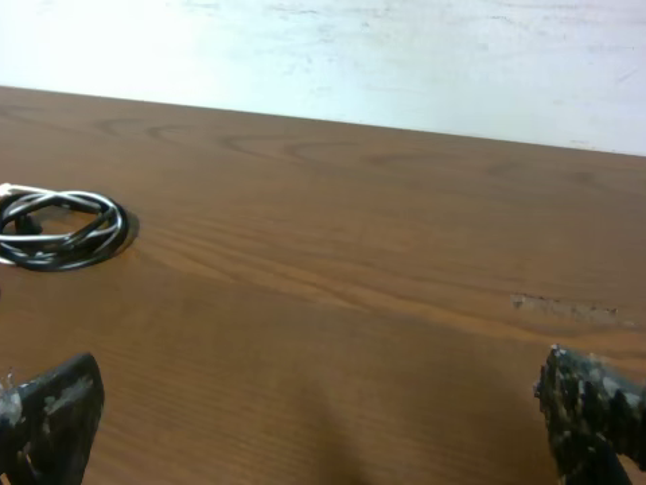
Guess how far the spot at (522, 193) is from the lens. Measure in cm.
44.6 cm

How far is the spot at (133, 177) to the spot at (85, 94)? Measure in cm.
33.8 cm

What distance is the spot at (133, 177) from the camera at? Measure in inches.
18.9 in

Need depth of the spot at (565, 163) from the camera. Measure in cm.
49.7 cm

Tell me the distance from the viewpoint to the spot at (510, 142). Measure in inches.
21.4 in

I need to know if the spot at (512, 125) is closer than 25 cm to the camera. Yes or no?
No

